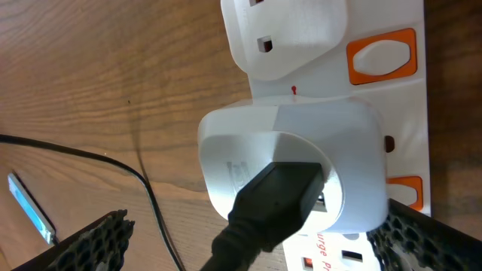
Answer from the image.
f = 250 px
the white adapter at <285, 128> horizontal offset from tool tip	right 0.6 inches
